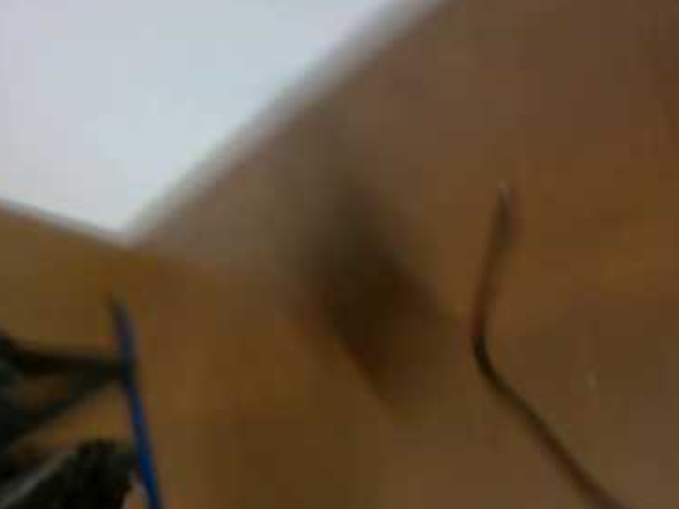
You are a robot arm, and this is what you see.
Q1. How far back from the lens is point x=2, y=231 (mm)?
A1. 975 mm

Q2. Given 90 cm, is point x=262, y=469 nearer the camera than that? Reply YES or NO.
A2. YES

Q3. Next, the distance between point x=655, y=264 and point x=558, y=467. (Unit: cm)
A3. 12.3 cm

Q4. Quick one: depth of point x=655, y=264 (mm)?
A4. 305 mm

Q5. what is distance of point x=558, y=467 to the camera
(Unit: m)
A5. 0.321 m

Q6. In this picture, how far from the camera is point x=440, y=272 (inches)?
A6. 16.8 in

